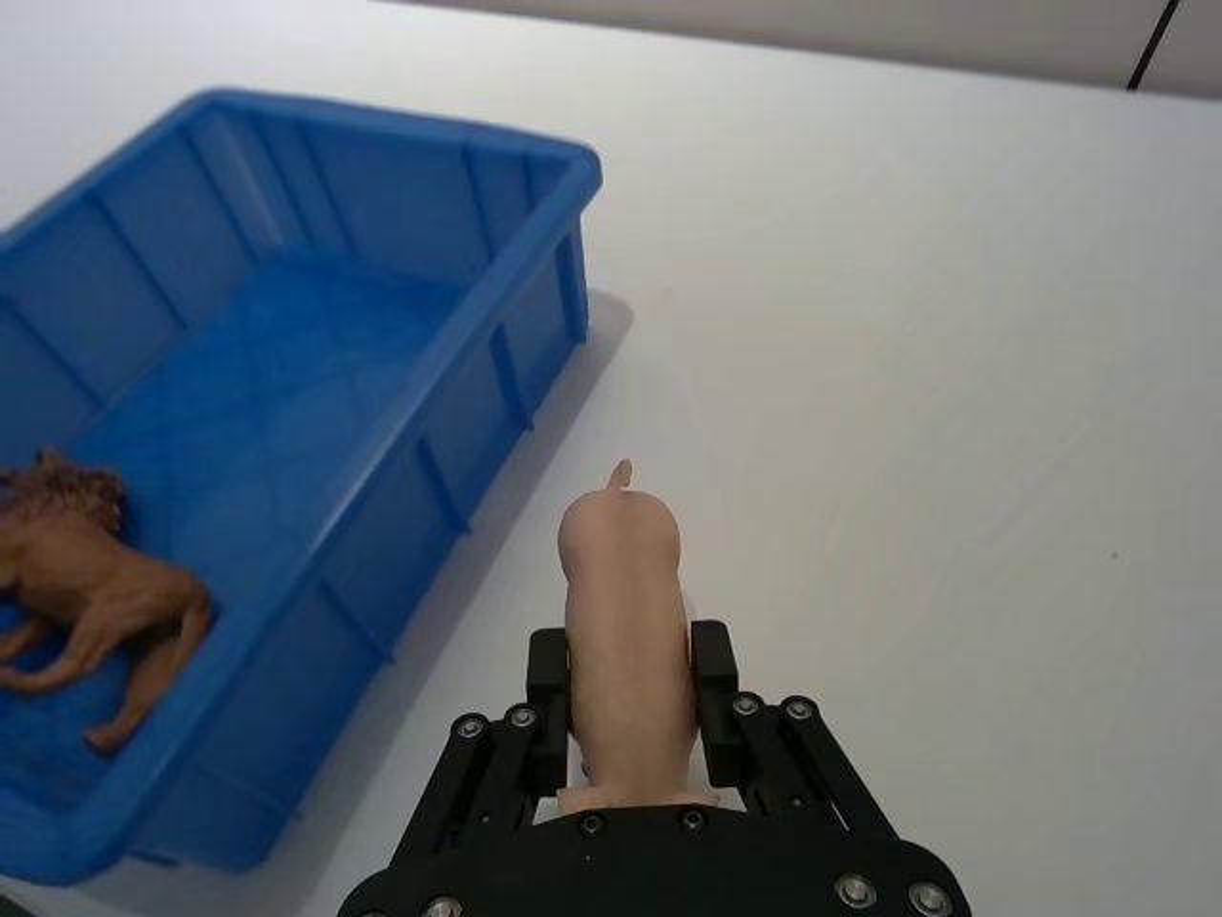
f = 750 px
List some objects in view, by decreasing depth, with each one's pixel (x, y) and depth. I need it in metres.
- blue plastic bin: [306, 339], 0.310 m
- brown toy lion: [63, 560], 0.220 m

